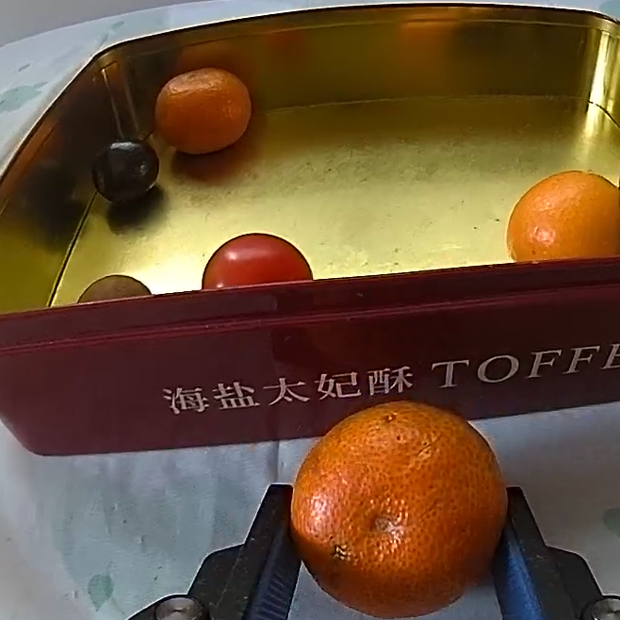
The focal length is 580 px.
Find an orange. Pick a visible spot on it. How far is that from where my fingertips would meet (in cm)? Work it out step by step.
Where the fingertips would meet: pixel (391, 501), depth ≈ 13.1 cm
Orange: pixel (397, 505), depth ≈ 9.6 cm
Forward = object depth - fingertip depth = 9.6 - 13.1 = -3.5 cm
Right of the fingertips ≈ 0.1 cm
Down from the fingertips ≈ -0.9 cm
Total distance = √(forward² + right² + down²) = √((-3.5)² + 0.1² + (-0.9)²) = 3.6 cm
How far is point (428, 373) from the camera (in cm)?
12.8
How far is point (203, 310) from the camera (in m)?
0.107
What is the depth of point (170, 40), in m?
0.216
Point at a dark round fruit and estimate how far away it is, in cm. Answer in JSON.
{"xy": [124, 170], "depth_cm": 19.9}
